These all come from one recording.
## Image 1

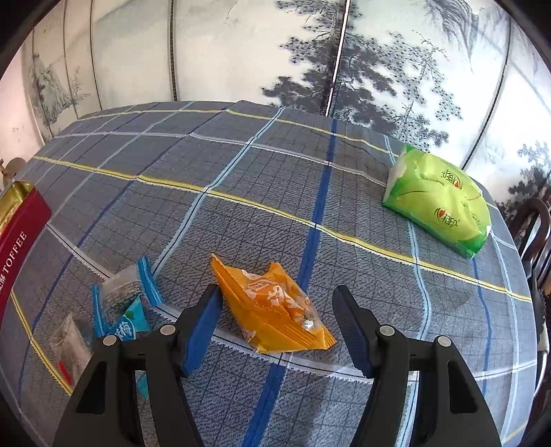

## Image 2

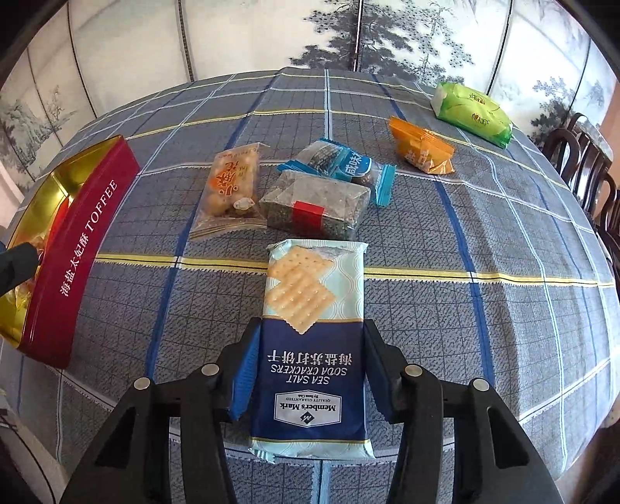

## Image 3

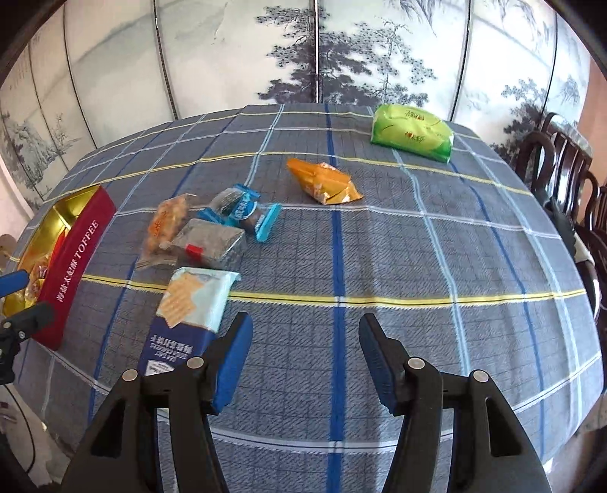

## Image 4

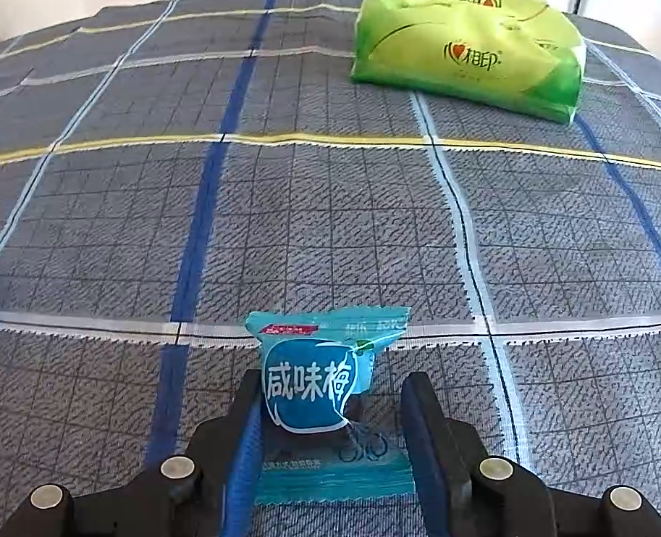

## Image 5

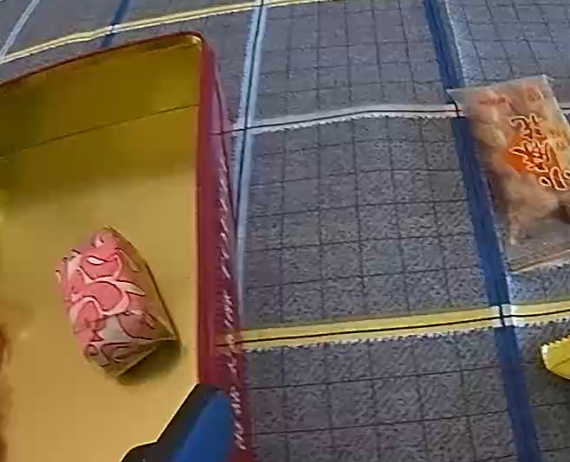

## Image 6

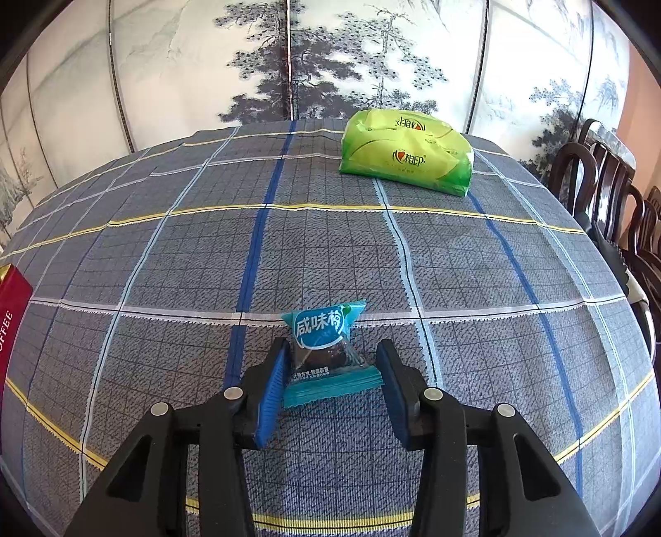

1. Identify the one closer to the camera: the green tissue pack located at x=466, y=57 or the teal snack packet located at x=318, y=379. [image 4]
the teal snack packet
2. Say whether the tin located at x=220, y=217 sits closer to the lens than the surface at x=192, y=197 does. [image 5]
yes
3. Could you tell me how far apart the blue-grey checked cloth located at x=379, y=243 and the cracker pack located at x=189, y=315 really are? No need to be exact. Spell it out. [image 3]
seventeen centimetres
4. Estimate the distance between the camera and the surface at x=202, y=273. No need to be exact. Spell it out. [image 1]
fourteen centimetres
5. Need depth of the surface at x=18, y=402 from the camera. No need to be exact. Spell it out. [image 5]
twenty-one centimetres
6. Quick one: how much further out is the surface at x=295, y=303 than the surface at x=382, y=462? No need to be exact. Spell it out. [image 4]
five centimetres
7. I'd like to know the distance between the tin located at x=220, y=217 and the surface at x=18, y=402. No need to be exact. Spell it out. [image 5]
twelve centimetres
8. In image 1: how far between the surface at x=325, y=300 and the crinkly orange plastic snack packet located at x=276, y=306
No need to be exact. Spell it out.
five centimetres
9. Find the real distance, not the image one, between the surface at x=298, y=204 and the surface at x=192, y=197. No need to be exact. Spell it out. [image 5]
five centimetres
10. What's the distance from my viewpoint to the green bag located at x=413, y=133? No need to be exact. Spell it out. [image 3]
twenty-nine centimetres
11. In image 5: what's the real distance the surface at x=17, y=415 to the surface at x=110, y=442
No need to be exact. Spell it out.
five centimetres
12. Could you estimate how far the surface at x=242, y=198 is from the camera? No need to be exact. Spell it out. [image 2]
fifteen centimetres
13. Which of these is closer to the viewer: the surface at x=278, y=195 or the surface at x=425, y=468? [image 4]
the surface at x=425, y=468
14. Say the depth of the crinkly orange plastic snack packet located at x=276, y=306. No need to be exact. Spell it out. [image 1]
ten centimetres
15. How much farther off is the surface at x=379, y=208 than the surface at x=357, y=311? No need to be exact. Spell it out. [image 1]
twelve centimetres
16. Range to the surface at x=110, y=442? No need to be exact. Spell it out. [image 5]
nineteen centimetres
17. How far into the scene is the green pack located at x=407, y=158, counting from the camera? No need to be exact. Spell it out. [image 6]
twenty-one centimetres
